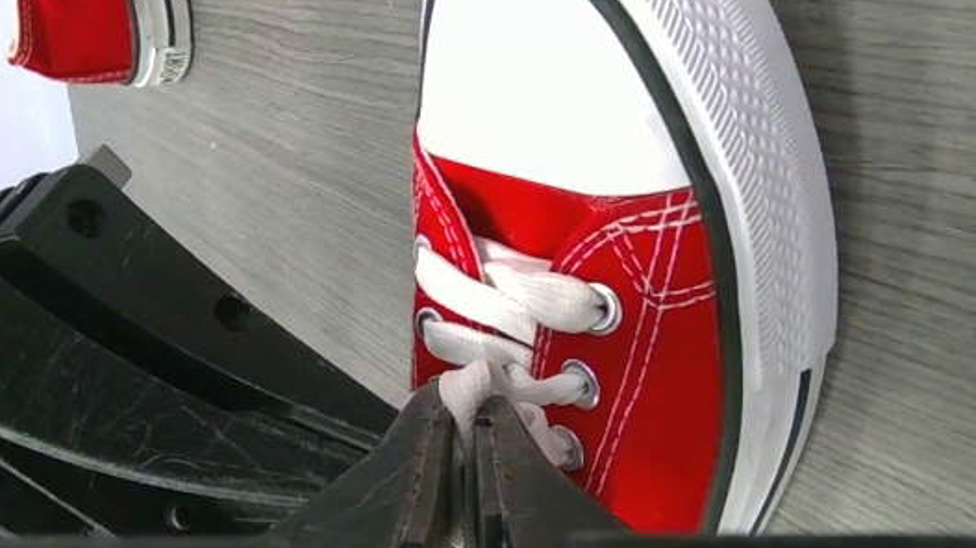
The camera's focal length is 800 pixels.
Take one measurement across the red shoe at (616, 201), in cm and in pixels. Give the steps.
True size ≈ 8.0 cm
Edges: (415, 201), (828, 201)
Size in pixels = 828 - 415 = 413 px
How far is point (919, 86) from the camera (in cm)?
12.9
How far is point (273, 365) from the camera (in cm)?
15.7
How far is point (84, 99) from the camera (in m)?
0.533
